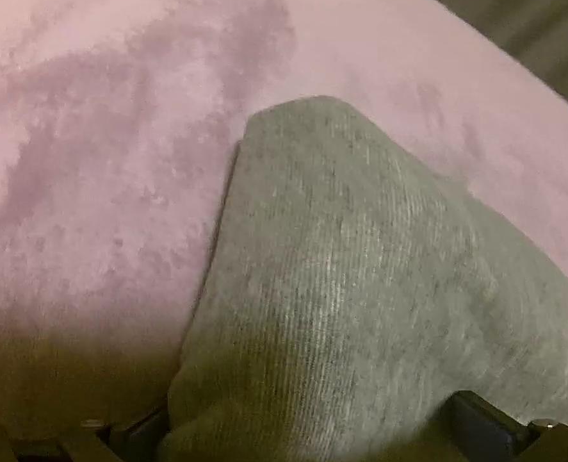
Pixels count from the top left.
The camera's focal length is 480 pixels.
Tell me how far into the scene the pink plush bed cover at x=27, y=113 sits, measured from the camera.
Approx. 6 in.
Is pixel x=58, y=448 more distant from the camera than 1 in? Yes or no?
Yes.
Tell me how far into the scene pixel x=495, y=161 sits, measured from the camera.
Approx. 12 in.
